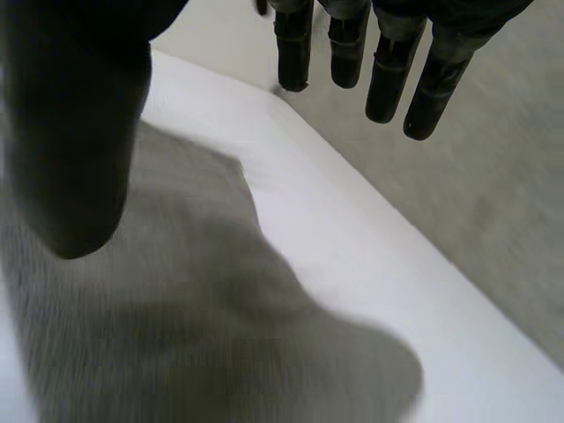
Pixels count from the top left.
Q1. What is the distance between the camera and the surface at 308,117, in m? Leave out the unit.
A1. 0.879

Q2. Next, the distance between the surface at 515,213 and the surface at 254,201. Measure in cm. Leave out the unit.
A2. 44.2

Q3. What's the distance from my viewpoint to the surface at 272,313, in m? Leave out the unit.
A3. 0.294

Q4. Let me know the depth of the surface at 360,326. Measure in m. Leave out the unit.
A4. 0.339

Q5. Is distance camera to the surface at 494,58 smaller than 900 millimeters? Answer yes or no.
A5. yes

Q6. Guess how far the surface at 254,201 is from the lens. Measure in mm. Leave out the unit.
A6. 430

